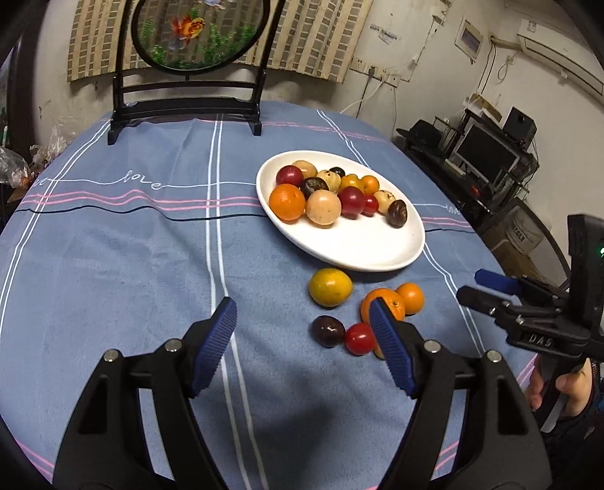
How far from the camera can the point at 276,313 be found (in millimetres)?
208

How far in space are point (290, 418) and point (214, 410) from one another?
2.35 inches

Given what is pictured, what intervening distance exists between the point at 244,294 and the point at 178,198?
166mm

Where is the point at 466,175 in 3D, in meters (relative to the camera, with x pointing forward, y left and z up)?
(1.021, -0.921, 0.354)

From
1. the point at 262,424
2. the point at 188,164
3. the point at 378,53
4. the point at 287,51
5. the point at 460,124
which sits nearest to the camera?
the point at 262,424

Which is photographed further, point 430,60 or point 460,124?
point 460,124

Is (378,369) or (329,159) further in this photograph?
(329,159)

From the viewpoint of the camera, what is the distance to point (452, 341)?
225 millimetres

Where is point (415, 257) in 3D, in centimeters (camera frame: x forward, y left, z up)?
(26.4, -14.1, -2.3)

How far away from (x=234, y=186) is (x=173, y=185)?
0.092m

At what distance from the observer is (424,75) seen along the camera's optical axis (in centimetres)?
103.5

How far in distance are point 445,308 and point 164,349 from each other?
31.4 centimetres

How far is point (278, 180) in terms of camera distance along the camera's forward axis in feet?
1.009

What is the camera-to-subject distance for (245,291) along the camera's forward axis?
8.56 inches

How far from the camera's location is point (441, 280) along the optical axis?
290 millimetres

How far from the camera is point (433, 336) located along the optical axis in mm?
227

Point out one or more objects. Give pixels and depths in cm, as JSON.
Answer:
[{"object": "plate", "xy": [411, 241], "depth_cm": 31.3}]

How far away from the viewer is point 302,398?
0.511 ft
